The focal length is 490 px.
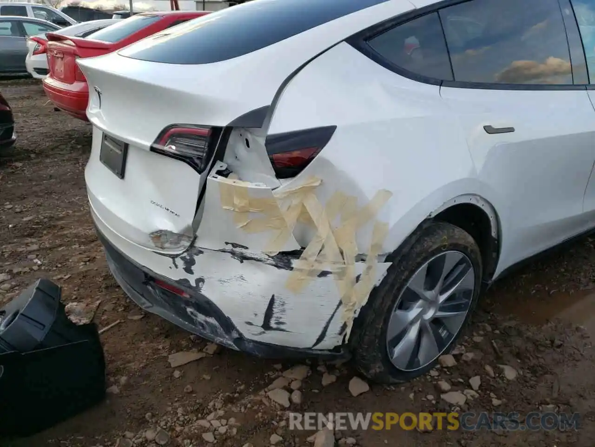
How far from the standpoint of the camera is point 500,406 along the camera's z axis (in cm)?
216

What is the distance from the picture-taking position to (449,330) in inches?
91.9

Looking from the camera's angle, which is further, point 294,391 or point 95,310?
point 95,310

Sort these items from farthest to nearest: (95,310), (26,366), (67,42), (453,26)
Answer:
(67,42)
(95,310)
(453,26)
(26,366)

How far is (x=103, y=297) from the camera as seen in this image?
284 centimetres

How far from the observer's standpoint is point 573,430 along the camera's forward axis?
206cm

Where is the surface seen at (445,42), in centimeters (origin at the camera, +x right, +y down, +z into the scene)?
(64, -78, 209)

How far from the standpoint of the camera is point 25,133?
6426 mm

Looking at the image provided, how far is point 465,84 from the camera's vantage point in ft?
6.82

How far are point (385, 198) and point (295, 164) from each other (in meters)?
0.35

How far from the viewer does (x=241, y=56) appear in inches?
69.7

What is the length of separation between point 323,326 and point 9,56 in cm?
1210

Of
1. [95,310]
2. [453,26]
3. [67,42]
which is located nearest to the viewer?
[453,26]

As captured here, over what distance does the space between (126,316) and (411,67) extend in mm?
1942

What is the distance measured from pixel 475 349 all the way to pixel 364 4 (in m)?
1.73

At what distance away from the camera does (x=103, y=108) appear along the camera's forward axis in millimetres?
2051

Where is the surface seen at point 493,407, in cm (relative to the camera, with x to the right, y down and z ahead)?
(87, 81, 216)

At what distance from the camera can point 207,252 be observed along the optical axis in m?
1.72

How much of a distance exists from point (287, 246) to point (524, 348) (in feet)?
5.19

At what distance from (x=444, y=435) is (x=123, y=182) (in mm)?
1674

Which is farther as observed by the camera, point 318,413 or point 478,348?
point 478,348

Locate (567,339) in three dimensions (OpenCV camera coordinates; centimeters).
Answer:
(143, 61, 258)

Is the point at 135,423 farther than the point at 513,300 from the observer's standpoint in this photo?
No
